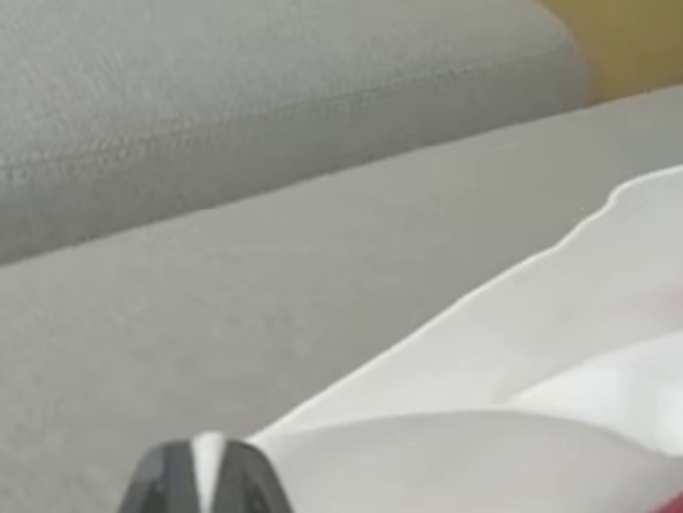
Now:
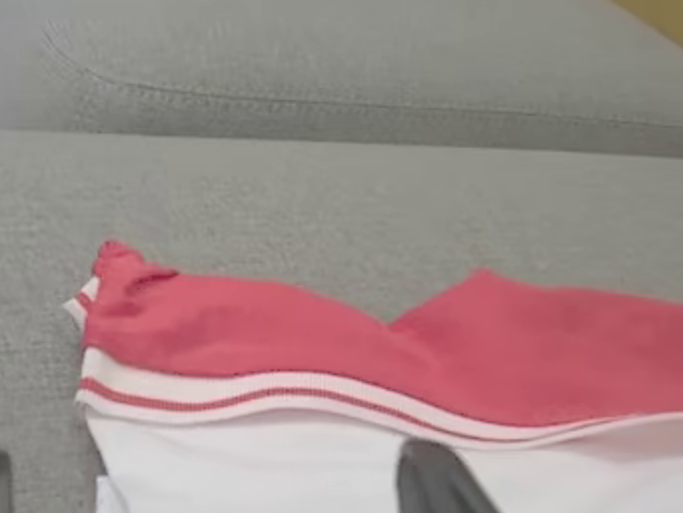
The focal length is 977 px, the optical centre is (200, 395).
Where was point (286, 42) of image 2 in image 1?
[109, 73]
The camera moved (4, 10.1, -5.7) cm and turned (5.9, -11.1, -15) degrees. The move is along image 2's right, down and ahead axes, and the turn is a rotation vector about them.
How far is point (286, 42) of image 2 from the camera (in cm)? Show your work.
In image 1: (109, 73)
Lens distortion: small
With the camera's turn undone = (109, 73) rotated by (-5.9, 11.1, 15) degrees = (369, 190)
Disparity in y = 190 - 42 = 148 px
Pixels from centre = 190 - 395 = -205 px
Depth = (focal length * move down - pixels from centre * move ahead) / disparity = (977 * 10.1 - (-205) * (-5.7)) / 148 = (9867.7 - 1168.5) / 148 = 8699.2 / 148 = 58.8 cm
